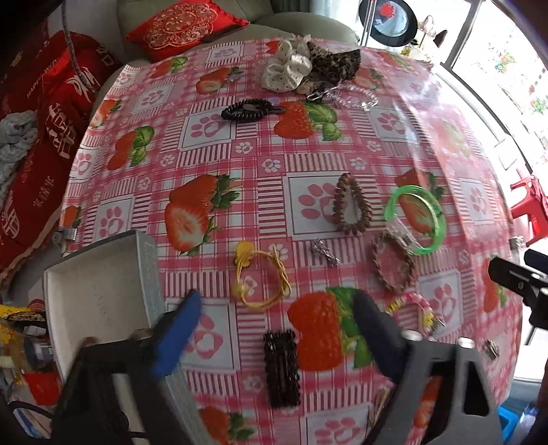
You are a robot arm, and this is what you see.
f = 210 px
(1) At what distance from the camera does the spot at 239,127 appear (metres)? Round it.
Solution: 0.24 metres
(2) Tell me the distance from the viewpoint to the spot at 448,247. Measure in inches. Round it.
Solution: 7 inches
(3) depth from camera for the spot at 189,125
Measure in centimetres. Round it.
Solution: 24 centimetres
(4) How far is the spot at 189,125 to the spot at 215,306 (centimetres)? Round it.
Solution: 23 centimetres
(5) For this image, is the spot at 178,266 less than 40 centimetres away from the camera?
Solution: Yes
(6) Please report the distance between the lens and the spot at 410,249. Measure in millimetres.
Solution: 184 millimetres
